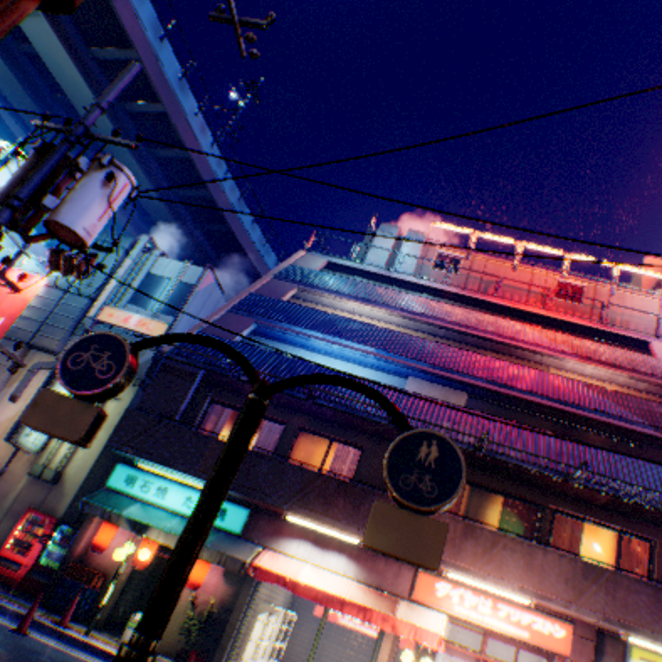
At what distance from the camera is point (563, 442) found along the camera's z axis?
15.4 meters

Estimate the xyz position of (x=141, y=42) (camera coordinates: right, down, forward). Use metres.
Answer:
(-10.35, -15.94, 30.50)

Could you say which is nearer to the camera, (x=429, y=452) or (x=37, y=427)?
(x=429, y=452)

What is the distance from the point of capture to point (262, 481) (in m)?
14.9

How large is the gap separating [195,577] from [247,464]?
10.6ft

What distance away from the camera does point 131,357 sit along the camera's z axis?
168 inches

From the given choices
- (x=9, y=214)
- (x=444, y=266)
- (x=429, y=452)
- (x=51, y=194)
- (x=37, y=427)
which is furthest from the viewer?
(x=444, y=266)

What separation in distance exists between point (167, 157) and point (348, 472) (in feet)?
93.9

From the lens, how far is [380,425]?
15.7 metres

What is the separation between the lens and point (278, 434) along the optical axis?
680 inches

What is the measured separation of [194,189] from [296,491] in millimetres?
30293

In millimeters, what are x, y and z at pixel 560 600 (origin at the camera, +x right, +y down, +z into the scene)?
(5570, 6524, 12663)

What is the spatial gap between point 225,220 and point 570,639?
35250mm

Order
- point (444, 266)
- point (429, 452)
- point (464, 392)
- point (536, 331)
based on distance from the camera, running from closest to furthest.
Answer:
point (429, 452), point (464, 392), point (536, 331), point (444, 266)

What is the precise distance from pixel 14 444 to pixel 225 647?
9513 mm

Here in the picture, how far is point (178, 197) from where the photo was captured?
41.0m

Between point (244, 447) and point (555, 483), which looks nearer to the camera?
point (244, 447)

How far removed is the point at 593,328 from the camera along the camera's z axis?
75.7 feet

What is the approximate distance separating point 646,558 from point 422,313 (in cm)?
1153

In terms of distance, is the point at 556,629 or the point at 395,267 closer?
the point at 556,629

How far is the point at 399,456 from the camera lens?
365cm

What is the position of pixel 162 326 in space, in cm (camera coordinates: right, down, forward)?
(-633, -15, 2093)

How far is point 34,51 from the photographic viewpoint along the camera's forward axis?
109 ft
